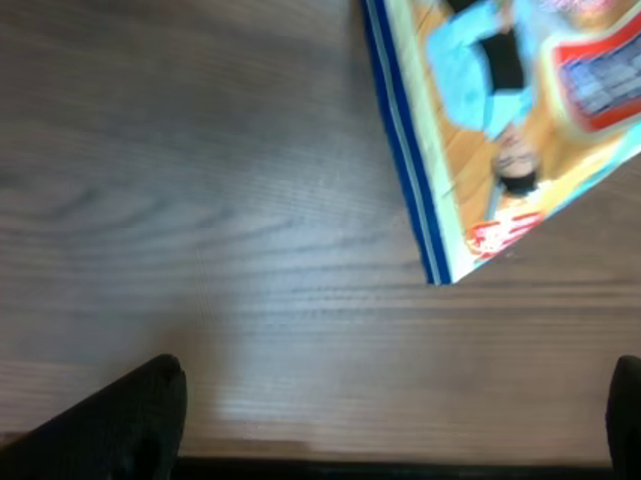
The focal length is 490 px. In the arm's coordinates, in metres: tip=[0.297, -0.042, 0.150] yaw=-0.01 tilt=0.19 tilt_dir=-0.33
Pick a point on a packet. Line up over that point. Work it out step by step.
Packet: at (553, 54)
Where the gripper would land: (326, 118)
Error right in the image ≈ 0.087 m
Error up in the image ≈ 0.037 m
Image right, in the arm's axes = (cos(yaw), sin(yaw)) = (cos(-0.01), sin(-0.01)) = (1.000, -0.010)
Image up, in the arm's axes = (-sin(yaw), cos(yaw)) = (0.010, 1.000)
Move = error right · image right + error up · image up = 0.087 · (1.000, -0.010) + 0.037 · (0.010, 1.000) = (0.087, 0.036) m
New position = tip + move = (0.297, -0.042) + (0.087, 0.036) = (0.384, -0.006) m
Length of the move = √(0.087² + 0.036²) = 0.094 m
Already lined up (within 0.02 m)? 0.094 ≥ 0.02, so no
